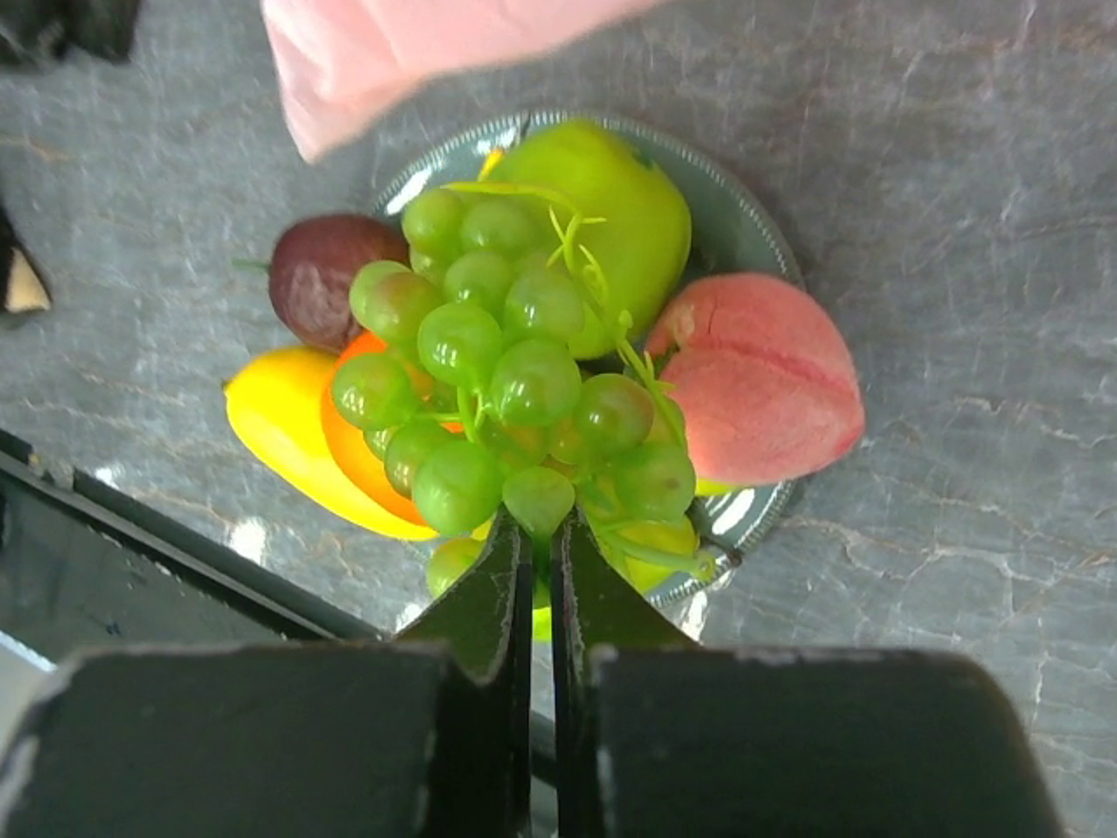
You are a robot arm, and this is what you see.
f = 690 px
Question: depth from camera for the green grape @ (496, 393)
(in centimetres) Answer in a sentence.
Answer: The range from the camera to the green grape @ (496, 393) is 14.0 centimetres.

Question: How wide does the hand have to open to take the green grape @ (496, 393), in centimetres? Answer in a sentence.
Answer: In reality, the green grape @ (496, 393) is 1.9 centimetres wide.

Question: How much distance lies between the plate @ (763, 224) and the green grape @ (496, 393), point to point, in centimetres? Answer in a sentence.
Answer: The distance from the plate @ (763, 224) to the green grape @ (496, 393) is 16.3 centimetres.

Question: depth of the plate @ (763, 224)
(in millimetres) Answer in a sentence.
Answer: In camera coordinates, the plate @ (763, 224) has a depth of 256 millimetres.

